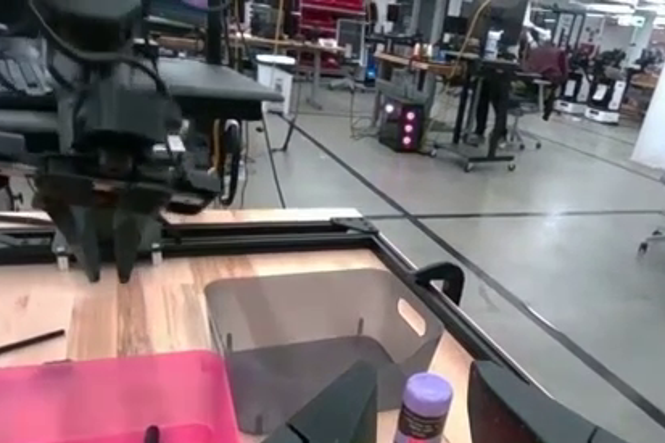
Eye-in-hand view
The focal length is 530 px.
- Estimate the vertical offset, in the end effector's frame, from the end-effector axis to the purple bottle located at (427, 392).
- The gripper should go 13.4 cm down.
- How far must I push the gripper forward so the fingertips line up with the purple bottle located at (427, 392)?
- 21.6 cm along the approach axis.
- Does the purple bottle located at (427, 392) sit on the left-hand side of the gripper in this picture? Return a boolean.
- false
